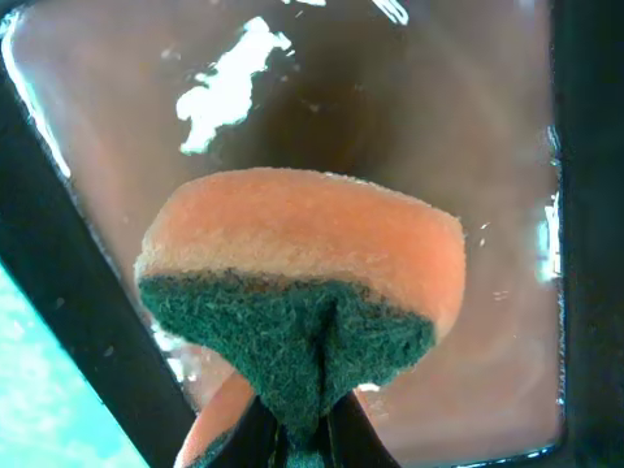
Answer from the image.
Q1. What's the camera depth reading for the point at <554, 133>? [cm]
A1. ~14.6 cm

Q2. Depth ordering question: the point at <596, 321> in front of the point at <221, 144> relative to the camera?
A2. no

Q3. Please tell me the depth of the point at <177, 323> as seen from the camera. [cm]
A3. ~7.1 cm

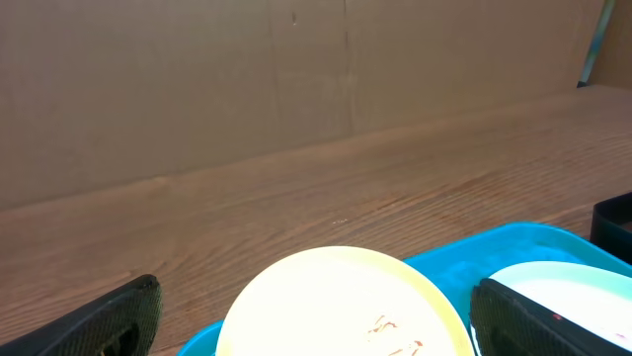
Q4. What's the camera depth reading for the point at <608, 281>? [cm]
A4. ~27.9 cm

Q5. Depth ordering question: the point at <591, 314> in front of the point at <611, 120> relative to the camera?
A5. yes

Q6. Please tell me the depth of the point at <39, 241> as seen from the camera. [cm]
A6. ~43.6 cm

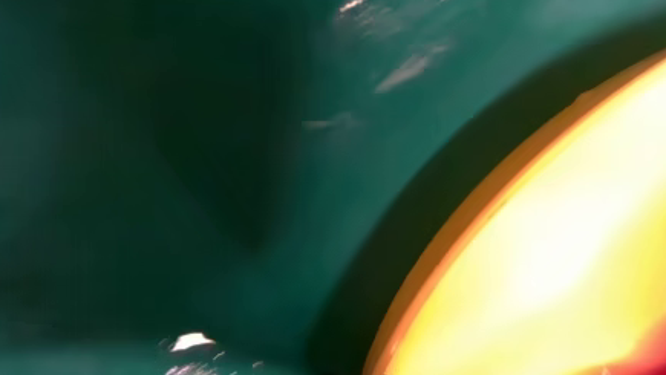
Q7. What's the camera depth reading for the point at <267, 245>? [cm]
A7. ~9.0 cm

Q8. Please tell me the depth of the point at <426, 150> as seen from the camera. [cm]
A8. ~8.9 cm

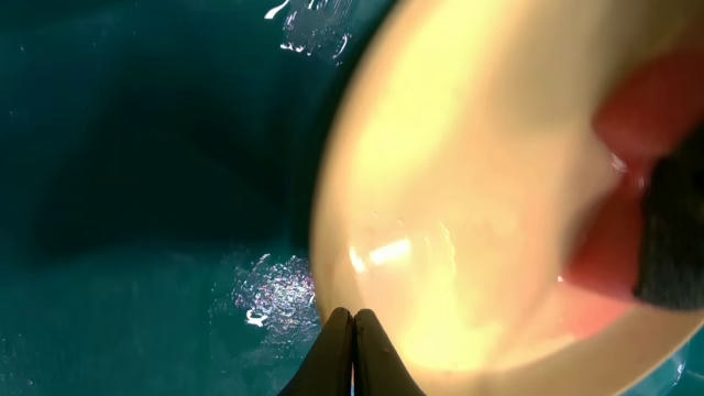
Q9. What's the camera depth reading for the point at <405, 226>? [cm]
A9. ~11.6 cm

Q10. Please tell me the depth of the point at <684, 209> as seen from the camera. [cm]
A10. ~12.2 cm

